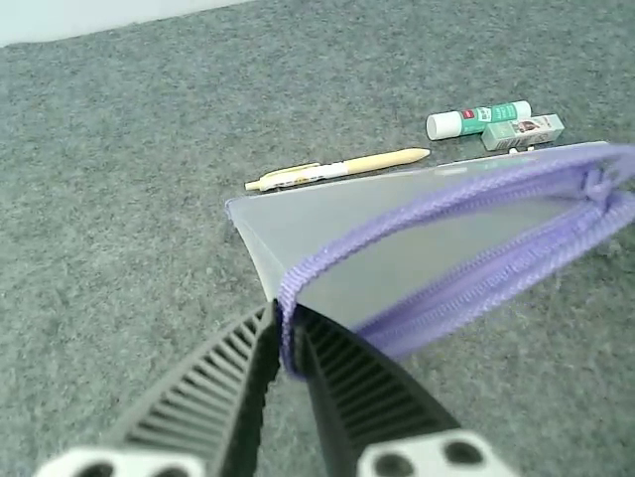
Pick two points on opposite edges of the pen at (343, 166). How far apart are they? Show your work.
True size ≈ 14.5 cm
Edges: (245, 185), (429, 150)
Size in the image = sqrt((429 - 245)^2 + (185 - 150)^2) = 187 px
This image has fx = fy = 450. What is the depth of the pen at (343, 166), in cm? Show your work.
Depth = focal length * true size / size in the image = 450 * 14.5 / 187 = 34.9 cm
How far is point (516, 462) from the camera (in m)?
0.24
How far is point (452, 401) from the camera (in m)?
0.26
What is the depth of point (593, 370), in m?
0.27
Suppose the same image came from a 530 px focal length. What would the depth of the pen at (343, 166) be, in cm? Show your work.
Depth = focal length * true size / size in the image = 530 * 14.5 / 187 = 41.1 cm
